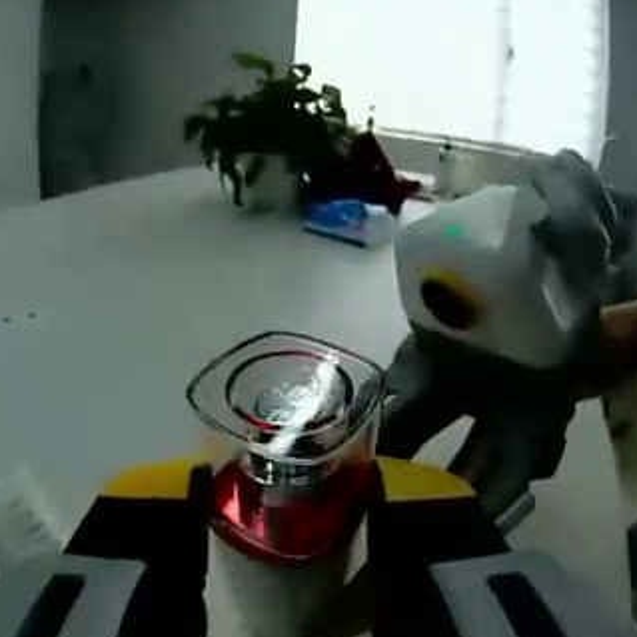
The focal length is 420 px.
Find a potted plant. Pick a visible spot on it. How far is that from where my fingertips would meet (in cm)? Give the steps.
Where the fingertips would meet: at (280, 430), depth ≈ 12.4 cm
Potted plant: at (276, 138), depth ≈ 82.6 cm
Ahead = object depth - fingertip depth = 82.6 - 12.4 = 70.2 cm
Right of the fingertips ≈ -2.2 cm
Down from the fingertips ≈ -31.0 cm
Distance = √(ahead² + right² + down²) = √(70.2² + (-2.2)² + (-31.0)²) = 76.8 cm
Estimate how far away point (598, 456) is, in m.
0.251
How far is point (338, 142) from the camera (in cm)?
83.1
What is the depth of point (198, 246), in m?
0.677
